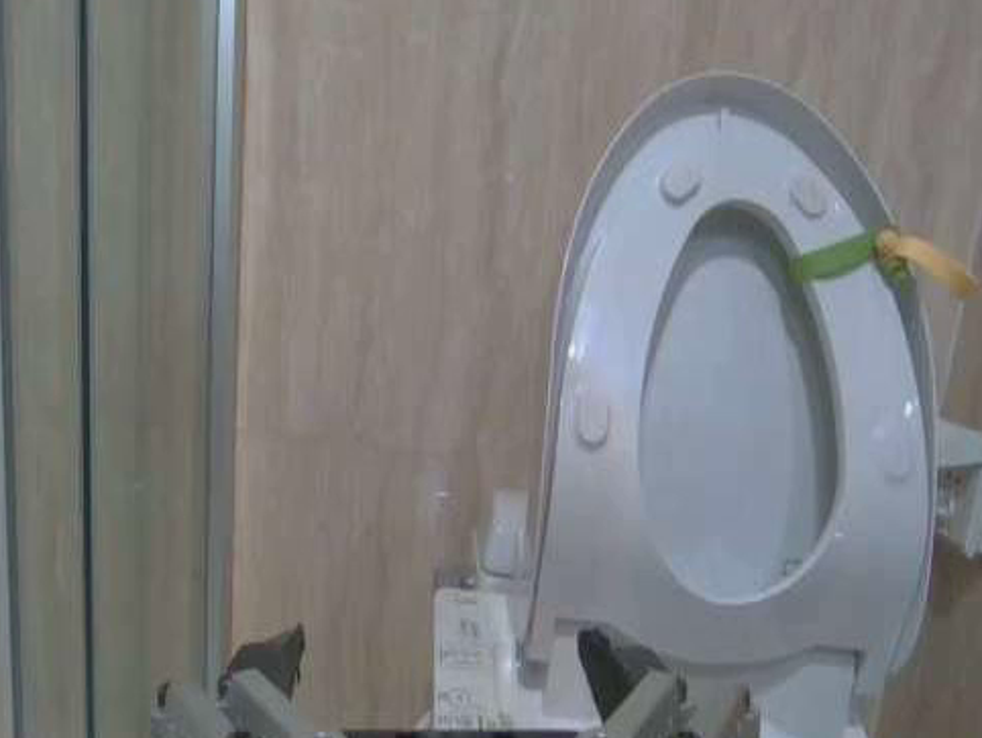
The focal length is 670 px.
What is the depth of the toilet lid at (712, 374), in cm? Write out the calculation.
Actual size: about 37.7 cm
Edges: (553, 361), (932, 394)
Size in the image = sqrt((932 - 553)^2 + (394 - 361)^2) = 380 px
Depth = focal length * actual size / size in the image = 670 * 37.7 / 380 = 66.5 cm
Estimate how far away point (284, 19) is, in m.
0.926
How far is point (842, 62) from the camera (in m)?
0.925
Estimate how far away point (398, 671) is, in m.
1.066
